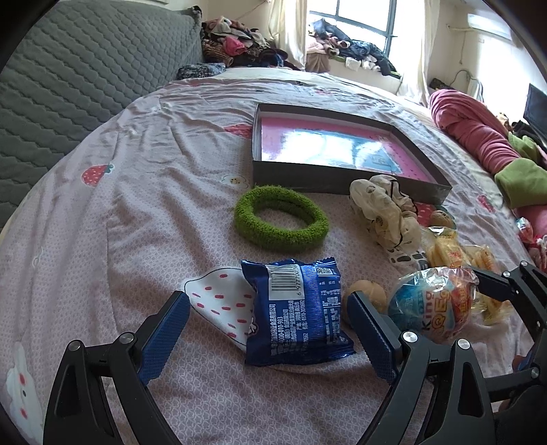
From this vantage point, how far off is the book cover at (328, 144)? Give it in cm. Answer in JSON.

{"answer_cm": 31.0}

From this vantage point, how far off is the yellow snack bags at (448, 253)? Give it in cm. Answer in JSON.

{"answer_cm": 14.2}

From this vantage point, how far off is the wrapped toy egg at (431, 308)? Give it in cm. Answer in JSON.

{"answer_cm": 9.4}

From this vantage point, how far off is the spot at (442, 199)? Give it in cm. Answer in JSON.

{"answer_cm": 24.2}

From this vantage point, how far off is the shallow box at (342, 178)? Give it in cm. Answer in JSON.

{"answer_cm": 22.1}

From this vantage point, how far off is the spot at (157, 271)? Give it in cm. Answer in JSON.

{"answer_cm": 13.9}

